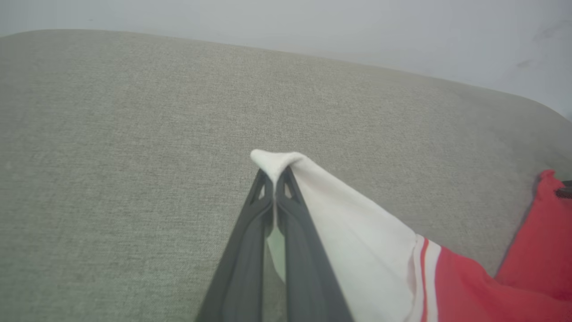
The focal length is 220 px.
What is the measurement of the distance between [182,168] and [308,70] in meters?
0.23

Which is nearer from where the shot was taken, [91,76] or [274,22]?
[91,76]

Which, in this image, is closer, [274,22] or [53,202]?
[53,202]

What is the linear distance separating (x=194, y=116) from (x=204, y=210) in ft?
0.33

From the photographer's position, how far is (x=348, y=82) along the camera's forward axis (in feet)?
1.03

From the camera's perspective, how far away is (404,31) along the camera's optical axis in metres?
0.52

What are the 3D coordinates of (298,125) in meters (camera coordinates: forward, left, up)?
(0.228, -0.013, 0.028)

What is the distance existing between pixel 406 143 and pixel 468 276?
0.438 ft

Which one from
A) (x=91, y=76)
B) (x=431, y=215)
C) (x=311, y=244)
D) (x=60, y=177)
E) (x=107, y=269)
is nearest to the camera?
(x=311, y=244)

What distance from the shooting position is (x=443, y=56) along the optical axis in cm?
56.7

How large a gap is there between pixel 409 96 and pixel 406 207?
19.9 cm

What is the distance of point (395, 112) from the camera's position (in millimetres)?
277

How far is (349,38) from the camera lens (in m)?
0.52

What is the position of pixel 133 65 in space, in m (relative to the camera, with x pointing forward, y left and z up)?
(0.253, 0.180, 0.102)

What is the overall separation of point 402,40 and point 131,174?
0.62m

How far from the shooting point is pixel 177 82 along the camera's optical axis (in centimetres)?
24.5

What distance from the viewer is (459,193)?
20.8cm

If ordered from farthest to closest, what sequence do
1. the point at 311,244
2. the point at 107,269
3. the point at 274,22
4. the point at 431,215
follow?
the point at 274,22 > the point at 431,215 > the point at 107,269 > the point at 311,244

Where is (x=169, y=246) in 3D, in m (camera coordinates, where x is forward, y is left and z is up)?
(0.136, 0.073, -0.060)

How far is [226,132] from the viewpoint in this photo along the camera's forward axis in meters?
0.20

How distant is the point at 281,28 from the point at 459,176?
45.5 centimetres

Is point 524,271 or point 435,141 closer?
point 524,271

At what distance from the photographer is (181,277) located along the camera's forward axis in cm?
12.7
